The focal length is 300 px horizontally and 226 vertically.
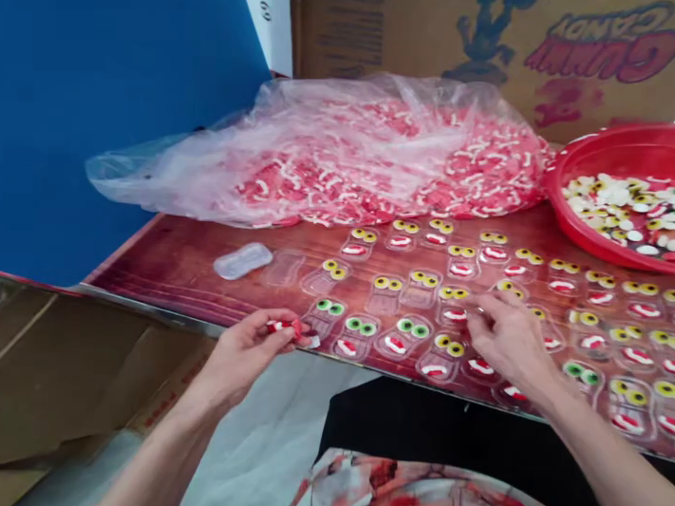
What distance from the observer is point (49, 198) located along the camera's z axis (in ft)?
2.420

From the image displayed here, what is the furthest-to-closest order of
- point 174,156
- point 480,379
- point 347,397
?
point 347,397 → point 174,156 → point 480,379

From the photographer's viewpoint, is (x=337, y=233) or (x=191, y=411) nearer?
(x=191, y=411)

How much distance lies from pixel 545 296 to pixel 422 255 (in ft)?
0.591

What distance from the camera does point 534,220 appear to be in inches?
17.77

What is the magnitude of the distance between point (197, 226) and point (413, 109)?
41.0 cm

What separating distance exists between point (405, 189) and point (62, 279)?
787 millimetres

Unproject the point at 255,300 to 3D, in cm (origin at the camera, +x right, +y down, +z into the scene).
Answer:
(-11.2, 9.0, 42.5)

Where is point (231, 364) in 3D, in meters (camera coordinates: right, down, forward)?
(-0.094, 0.135, 0.273)

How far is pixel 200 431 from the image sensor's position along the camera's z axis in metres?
0.249

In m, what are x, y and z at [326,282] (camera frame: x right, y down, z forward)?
(-0.013, 0.056, 0.423)

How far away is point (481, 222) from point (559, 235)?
0.122 m

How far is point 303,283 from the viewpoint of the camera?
1.403 ft

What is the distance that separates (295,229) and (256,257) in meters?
0.088

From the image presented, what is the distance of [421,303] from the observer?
1.253ft

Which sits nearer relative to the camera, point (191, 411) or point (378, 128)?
point (191, 411)

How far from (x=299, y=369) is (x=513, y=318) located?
79.9 centimetres

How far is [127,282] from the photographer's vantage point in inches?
18.42

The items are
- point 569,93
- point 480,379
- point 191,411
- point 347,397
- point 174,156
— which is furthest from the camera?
point 569,93

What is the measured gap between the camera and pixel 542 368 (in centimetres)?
23.9

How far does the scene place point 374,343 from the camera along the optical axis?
0.360m

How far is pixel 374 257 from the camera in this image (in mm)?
438
